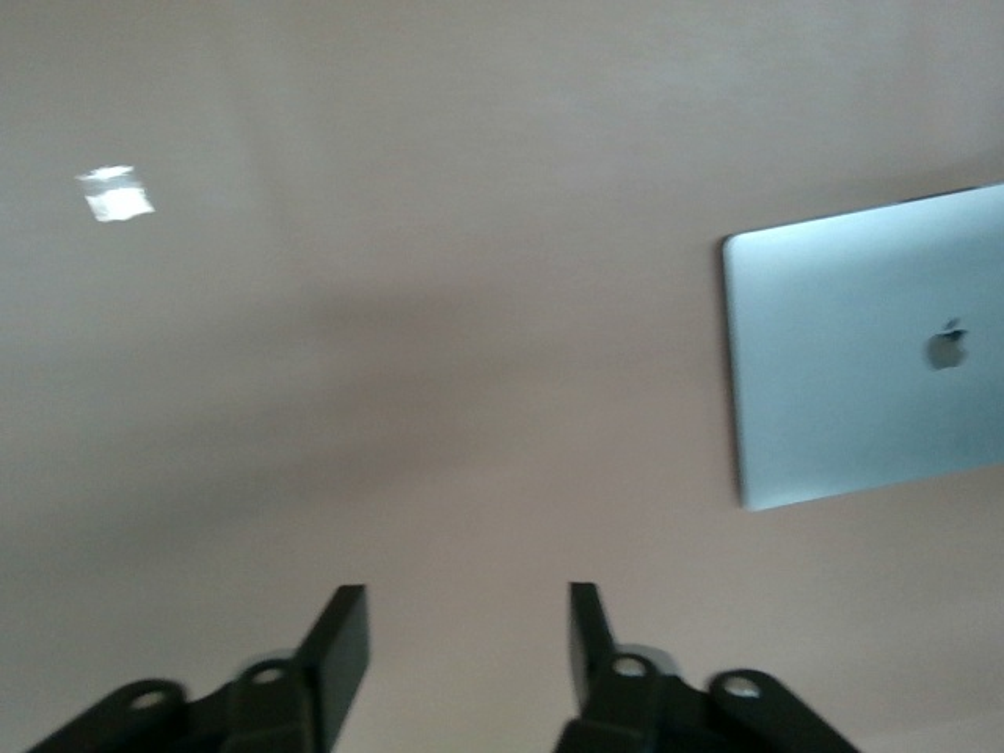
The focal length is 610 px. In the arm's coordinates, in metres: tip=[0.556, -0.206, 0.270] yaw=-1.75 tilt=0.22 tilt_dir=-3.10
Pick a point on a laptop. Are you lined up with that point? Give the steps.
Laptop: pixel (866, 314)
Spot straight below the gripper: (472, 354)
Error right in the picture: about 0.280 m
Error up in the picture: about 0.022 m
Picture right, in the arm's axes = (cos(yaw), sin(yaw)) = (cos(-1.75), sin(-1.75)) = (-0.178, -0.984)
Picture up, in the arm's axes = (-sin(yaw), cos(yaw)) = (0.984, -0.178)
Move = error right * picture right + error up * picture up = 0.280 * (-0.178, -0.984) + 0.022 * (0.984, -0.178) = (-0.028, -0.279) m
Goal = tip + move = (0.556, -0.206) + (-0.028, -0.279) = (0.528, -0.485) m
Length of the move = sqrt((-0.028)^2 + (-0.279)^2) = 0.280 m
Lined up (within 0.02 m)? 0.280 >= 0.02, so no
